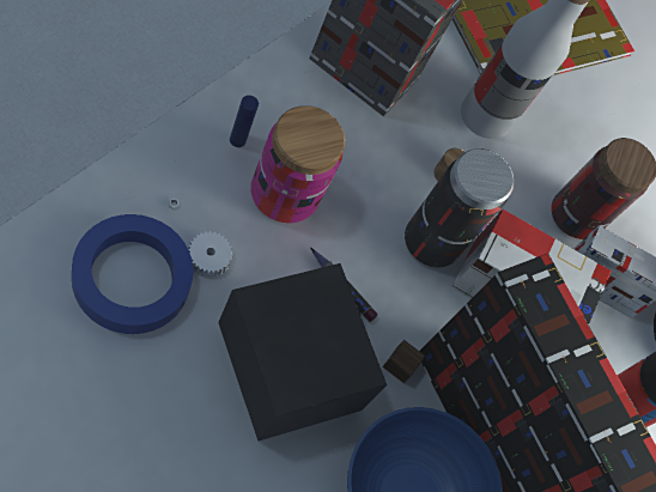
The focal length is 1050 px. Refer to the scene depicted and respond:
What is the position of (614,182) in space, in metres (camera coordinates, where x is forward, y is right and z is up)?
(1.012, 0.273, 0.060)

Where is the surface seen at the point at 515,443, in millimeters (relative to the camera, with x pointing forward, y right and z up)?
(895, 159, -168)

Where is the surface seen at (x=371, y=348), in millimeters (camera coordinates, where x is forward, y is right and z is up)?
(912, 38, -90)

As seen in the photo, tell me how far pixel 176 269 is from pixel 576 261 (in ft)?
1.248

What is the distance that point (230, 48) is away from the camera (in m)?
2.157

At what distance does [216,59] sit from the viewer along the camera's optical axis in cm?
213.8

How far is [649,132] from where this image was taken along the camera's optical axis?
3.926 feet

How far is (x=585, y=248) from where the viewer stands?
103.8 centimetres

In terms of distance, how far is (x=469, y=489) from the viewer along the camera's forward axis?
0.951 metres

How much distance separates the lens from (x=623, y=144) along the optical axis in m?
1.027

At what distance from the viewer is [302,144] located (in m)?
0.944

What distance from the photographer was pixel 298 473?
936 millimetres

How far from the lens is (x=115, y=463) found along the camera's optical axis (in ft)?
2.950
